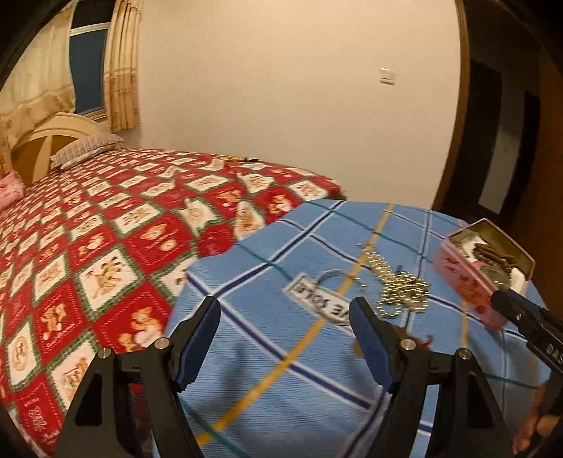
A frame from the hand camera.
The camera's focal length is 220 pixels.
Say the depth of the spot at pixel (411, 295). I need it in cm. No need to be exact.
21 cm
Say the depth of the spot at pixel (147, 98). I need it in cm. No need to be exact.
143 cm
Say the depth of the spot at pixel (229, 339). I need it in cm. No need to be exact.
15 cm
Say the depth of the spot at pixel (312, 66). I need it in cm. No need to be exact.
103 cm
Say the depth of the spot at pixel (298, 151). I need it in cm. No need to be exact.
141 cm
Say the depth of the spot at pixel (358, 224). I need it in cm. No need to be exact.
32 cm
